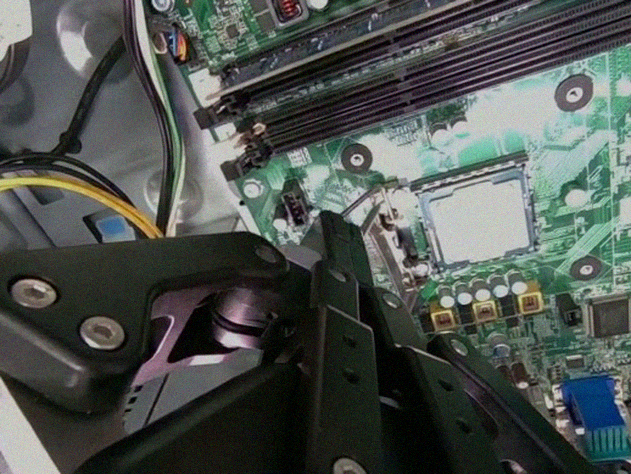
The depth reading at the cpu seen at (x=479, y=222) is 18.7 cm.
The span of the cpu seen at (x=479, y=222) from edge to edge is 3.8 cm.
